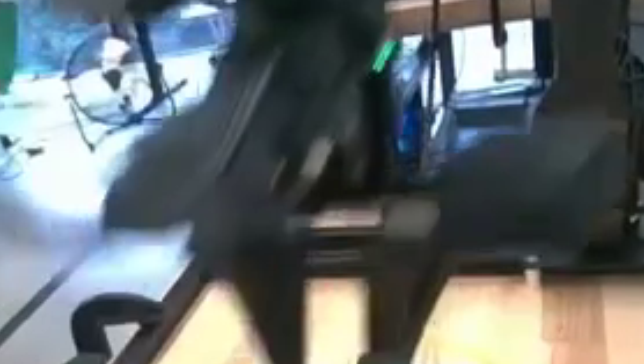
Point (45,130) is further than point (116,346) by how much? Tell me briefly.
3.87 m more distance.
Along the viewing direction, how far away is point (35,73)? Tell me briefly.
It's roughly 5.05 m from the lens.
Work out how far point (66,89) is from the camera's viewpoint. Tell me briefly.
Roughly 4.77 m from the viewpoint.
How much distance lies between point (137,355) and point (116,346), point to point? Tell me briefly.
Somewhere around 0.05 m.
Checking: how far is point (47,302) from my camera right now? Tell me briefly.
2.56 m or so.
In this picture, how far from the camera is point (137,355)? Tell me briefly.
Around 0.64 m.
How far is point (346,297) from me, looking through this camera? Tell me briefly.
Somewhere near 0.70 m.
